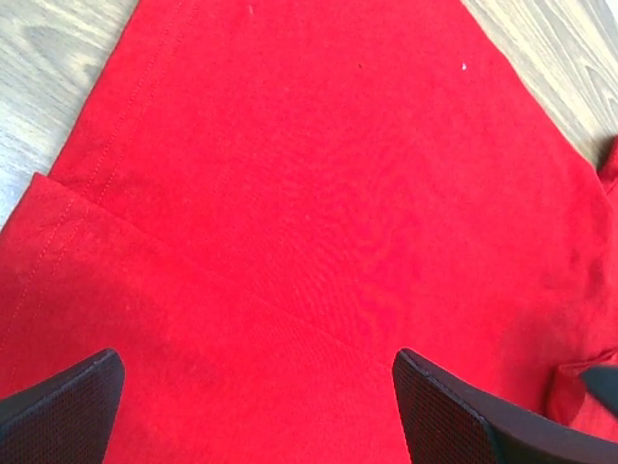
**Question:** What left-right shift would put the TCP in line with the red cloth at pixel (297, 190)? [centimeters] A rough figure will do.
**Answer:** right by 2 cm

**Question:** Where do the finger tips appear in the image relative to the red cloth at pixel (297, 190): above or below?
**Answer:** below

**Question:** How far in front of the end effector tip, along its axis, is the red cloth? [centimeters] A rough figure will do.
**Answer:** 12 cm

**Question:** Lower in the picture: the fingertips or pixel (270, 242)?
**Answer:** the fingertips

